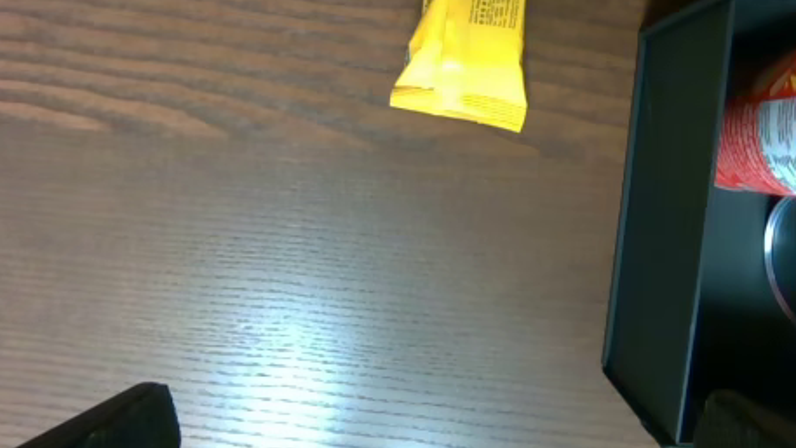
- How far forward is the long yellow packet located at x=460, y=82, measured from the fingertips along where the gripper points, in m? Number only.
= 0.194
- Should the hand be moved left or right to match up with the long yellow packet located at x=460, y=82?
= right
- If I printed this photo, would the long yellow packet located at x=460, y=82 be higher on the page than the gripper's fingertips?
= yes
